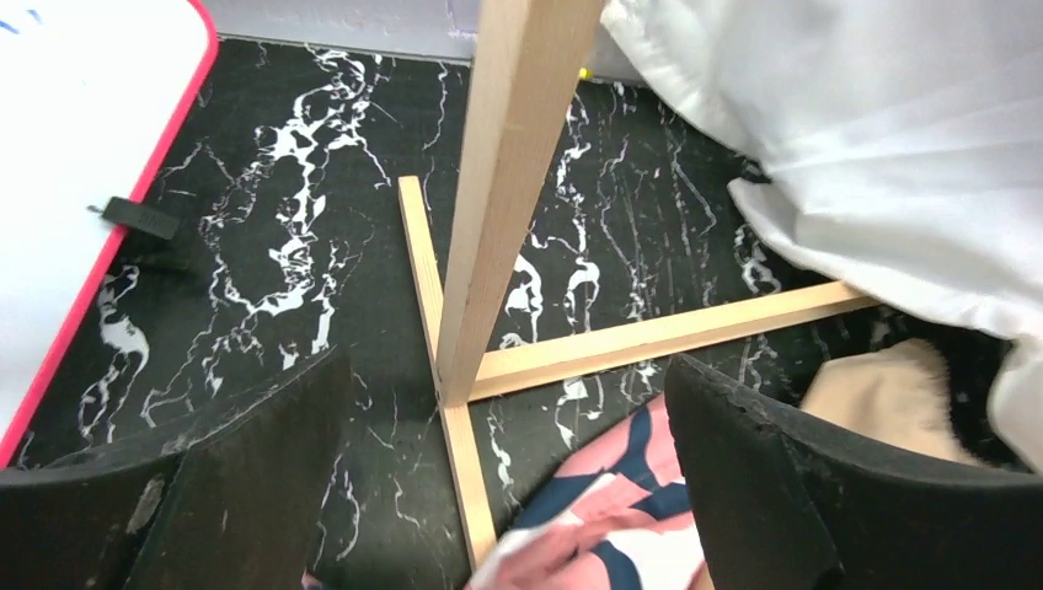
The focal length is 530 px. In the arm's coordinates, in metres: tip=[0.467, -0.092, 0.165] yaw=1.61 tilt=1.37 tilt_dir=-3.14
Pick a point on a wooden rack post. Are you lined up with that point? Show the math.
Wooden rack post: pixel (504, 184)
Going straight down, the gripper lands at: (459, 455)
Error right in the image ≈ -0.008 m, after correcting for the viewing angle (in raw pixels, the point is right of the landing spot)
Error up in the image ≈ 0.022 m
Image right, in the arm's axes = (cos(yaw), sin(yaw)) = (cos(1.61), sin(1.61)) = (-0.039, 0.999)
Image up, in the arm's axes = (-sin(yaw), cos(yaw)) = (-0.999, -0.039)
Move = error right × image right + error up × image up = -0.008 × (-0.039, 0.999) + 0.022 × (-0.999, -0.039) = (-0.022, -0.009) m
Goal = tip + move = (0.467, -0.092) + (-0.022, -0.009) = (0.445, -0.101) m
Length of the move = √((-0.022)² + (-0.009)²) = 0.024 m
Lined up (within 0.02 m)? 0.024 ≥ 0.02, so no
